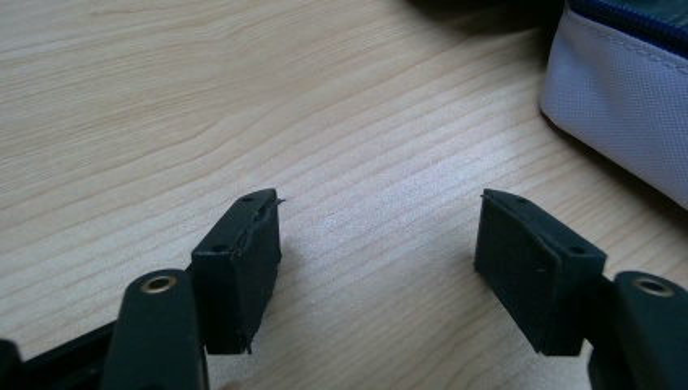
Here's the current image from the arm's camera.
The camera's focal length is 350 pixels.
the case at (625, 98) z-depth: 10.8 cm.
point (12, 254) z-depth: 10.9 cm.
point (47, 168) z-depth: 12.6 cm.
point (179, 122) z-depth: 13.6 cm.
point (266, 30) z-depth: 16.5 cm.
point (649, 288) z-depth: 6.1 cm.
